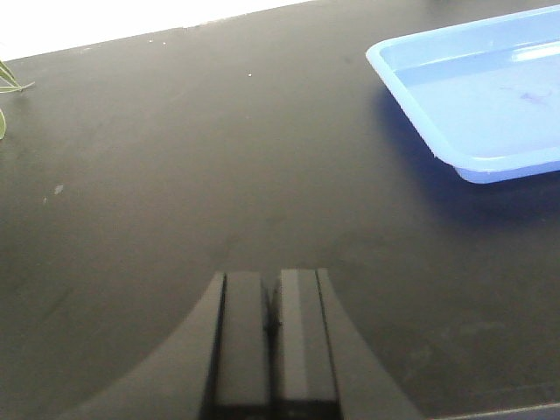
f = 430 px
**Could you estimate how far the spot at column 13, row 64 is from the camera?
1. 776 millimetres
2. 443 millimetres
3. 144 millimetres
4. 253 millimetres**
1

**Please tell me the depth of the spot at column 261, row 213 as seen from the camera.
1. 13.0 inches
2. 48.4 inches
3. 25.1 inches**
1

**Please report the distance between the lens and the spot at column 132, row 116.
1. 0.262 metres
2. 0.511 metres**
2

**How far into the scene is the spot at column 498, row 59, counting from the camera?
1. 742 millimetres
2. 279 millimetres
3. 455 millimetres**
3

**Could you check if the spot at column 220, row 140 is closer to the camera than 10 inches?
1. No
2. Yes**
1

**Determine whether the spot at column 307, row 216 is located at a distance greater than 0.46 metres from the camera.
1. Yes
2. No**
2

